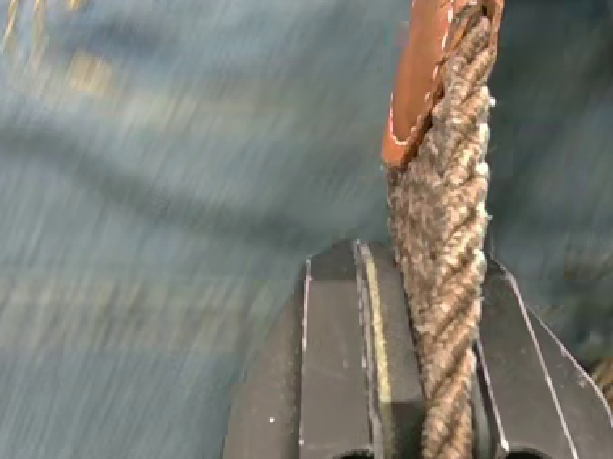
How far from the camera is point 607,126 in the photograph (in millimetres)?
127

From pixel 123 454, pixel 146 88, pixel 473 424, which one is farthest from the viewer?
pixel 146 88

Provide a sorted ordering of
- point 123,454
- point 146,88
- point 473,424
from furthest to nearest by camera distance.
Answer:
point 146,88, point 123,454, point 473,424

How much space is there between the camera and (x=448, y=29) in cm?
7.6

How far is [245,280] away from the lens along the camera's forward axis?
11.8cm

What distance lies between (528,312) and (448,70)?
2.9 centimetres

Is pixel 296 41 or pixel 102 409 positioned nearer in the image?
pixel 102 409

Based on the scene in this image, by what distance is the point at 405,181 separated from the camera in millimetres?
80

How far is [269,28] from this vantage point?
0.502ft

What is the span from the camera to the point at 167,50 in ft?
0.49

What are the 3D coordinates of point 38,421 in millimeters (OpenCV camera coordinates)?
(-43, 31, 105)

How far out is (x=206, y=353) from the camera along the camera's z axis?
0.11 m

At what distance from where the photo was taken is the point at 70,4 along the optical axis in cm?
16.0

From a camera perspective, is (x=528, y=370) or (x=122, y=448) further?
(x=122, y=448)

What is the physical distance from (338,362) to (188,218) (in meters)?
0.07

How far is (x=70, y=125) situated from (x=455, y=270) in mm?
102

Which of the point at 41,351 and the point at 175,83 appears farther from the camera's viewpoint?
the point at 175,83

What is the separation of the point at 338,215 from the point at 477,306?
62mm

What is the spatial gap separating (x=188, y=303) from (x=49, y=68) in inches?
2.71

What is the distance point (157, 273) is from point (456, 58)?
7.0 centimetres

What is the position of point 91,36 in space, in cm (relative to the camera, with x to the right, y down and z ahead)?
(-5.0, -4.5, 15.4)

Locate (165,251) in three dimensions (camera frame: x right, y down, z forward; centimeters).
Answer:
(-2.6, 0.4, 12.2)

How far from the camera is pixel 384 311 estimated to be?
2.74 inches
